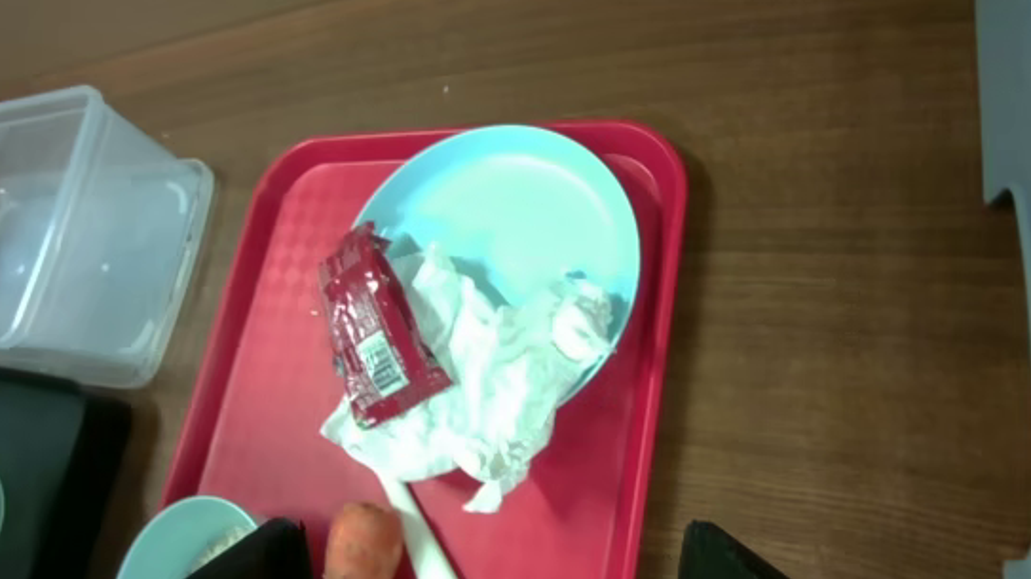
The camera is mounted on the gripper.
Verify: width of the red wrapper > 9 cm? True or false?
false
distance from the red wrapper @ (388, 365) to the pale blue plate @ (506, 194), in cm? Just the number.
12.6
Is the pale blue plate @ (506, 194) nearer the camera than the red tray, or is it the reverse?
red tray
